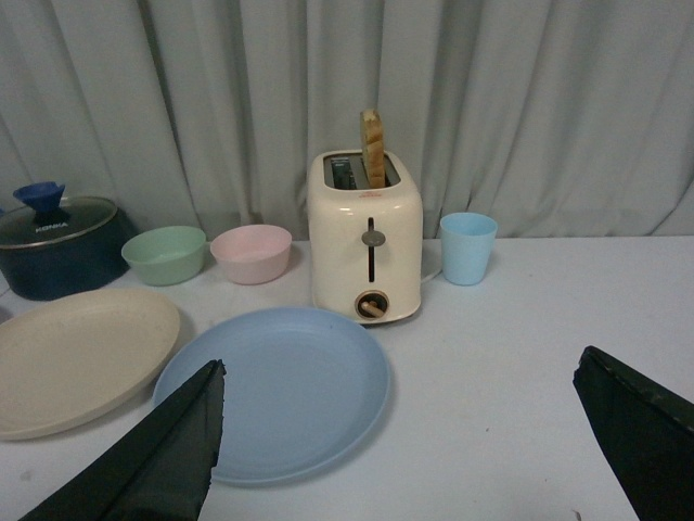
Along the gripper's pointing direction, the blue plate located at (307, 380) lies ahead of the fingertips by 9.8 inches.
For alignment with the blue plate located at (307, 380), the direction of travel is left.
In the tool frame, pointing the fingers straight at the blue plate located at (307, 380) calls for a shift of 2.0 inches left and 10.0 inches down.
